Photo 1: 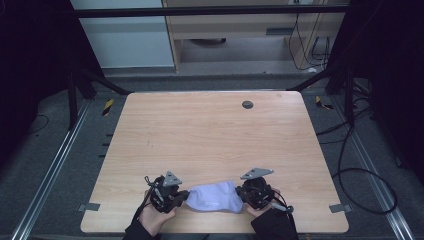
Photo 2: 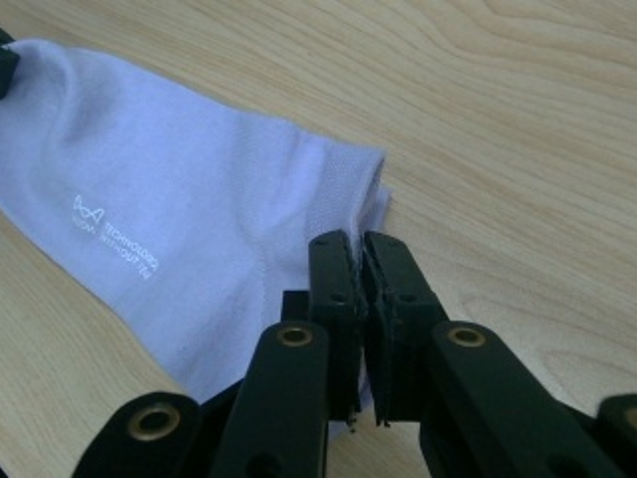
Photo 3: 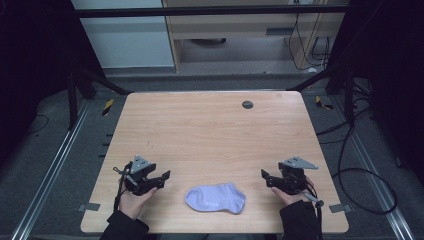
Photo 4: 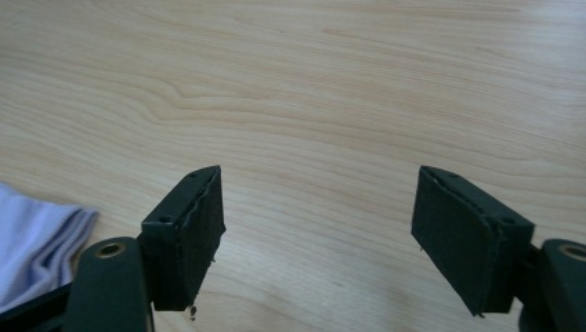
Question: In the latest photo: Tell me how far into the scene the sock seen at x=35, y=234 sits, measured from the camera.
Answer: 0.159 m

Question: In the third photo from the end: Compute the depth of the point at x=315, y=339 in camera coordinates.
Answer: 0.068 m

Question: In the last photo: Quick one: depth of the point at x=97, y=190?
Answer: 0.178 m

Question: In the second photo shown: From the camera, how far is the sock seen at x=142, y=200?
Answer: 0.153 m

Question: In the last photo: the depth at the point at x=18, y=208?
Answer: 0.173 m

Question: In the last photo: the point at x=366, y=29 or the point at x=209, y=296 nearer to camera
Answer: the point at x=209, y=296

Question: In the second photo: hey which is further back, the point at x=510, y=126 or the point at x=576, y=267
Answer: the point at x=510, y=126

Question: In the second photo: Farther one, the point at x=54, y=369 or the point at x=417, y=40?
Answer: the point at x=417, y=40

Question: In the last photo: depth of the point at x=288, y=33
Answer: 0.255 m

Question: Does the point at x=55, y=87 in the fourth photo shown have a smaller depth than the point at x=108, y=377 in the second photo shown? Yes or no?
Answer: no

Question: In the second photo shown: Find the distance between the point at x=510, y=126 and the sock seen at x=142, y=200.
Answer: 0.138 m

